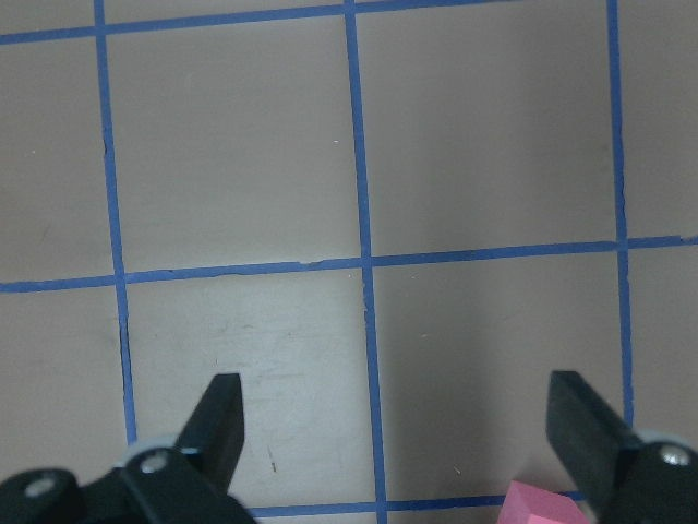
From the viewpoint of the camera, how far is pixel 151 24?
0.476m

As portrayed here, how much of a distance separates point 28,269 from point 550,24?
54.2 cm

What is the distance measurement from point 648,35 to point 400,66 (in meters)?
0.229

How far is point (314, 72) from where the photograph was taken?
47.5 cm

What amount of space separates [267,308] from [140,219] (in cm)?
14.7

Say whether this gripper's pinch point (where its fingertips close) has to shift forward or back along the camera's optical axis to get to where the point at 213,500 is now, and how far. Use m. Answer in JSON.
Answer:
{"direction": "back", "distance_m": 0.078}

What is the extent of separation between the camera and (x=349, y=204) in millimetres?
479

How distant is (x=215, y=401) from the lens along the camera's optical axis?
4.95 inches

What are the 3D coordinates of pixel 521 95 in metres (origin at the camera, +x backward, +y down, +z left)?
(-0.472, -0.152, -0.152)

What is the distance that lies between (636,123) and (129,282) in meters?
0.498

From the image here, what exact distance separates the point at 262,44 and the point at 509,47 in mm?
229

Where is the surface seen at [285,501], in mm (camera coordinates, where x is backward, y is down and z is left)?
(-491, 233, 70)

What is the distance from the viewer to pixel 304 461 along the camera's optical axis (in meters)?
0.489

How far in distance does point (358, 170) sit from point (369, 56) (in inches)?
4.18

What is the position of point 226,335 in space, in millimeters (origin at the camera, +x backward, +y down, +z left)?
(-487, 72, 125)

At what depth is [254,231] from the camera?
0.482 meters

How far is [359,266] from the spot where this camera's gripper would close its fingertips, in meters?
0.324

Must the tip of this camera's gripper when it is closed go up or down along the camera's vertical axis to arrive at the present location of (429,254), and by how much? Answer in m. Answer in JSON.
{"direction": "up", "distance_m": 0.043}

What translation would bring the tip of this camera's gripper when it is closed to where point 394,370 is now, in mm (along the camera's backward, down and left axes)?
(-325, 66, -23)

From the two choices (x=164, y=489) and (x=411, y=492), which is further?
(x=411, y=492)

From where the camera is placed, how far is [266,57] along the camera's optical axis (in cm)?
47.5

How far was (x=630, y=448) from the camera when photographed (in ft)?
0.347

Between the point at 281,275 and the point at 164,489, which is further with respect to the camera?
the point at 281,275

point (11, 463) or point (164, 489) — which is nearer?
point (164, 489)

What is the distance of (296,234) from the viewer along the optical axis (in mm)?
481
